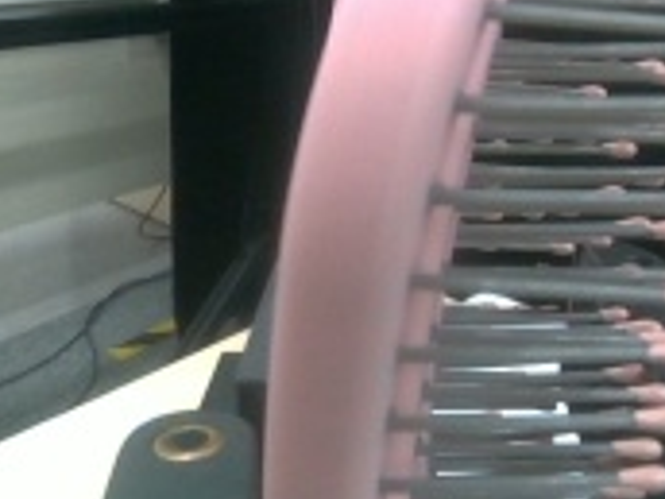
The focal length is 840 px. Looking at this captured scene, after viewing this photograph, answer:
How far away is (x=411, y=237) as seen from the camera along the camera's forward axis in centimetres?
6.0

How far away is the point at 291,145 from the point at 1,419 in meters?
0.713

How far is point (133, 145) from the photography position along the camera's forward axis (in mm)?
1788

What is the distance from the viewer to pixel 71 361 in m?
1.698

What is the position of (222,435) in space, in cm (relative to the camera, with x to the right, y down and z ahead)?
(-1.0, 1.7, 7.9)

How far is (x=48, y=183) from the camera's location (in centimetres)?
166.3

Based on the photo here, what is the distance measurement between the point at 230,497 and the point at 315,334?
0.057ft

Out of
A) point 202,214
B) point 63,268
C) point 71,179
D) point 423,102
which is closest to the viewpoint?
point 423,102

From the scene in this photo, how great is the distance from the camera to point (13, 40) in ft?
3.526

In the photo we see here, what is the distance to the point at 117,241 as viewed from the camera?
2.080 metres

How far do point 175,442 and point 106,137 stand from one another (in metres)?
1.726

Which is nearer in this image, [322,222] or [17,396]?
[322,222]

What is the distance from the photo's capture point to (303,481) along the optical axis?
65mm

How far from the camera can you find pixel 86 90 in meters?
1.652

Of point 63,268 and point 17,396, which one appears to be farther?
point 63,268

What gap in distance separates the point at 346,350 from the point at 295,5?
1.430 metres

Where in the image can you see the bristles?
(643, 199)

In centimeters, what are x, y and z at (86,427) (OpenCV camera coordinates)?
(-14.5, 10.6, 50.6)
